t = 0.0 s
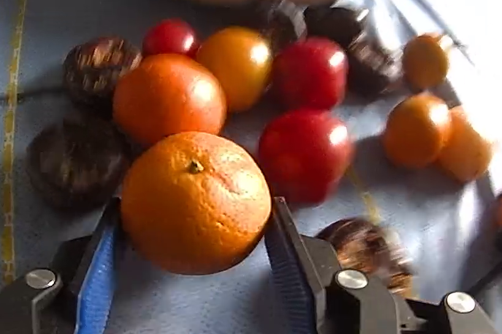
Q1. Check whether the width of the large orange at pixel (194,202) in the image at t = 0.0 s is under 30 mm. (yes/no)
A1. No

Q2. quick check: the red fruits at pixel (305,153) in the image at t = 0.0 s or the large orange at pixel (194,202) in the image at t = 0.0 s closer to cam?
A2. large orange

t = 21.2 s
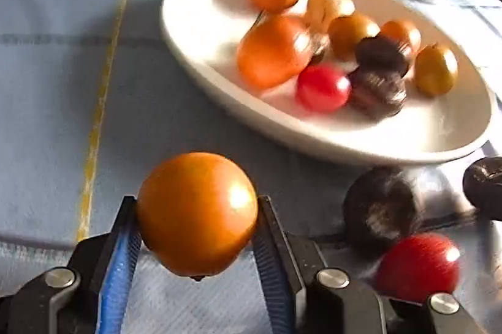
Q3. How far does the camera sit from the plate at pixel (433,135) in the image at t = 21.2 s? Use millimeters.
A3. 212

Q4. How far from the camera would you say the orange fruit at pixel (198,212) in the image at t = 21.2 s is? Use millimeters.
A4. 98

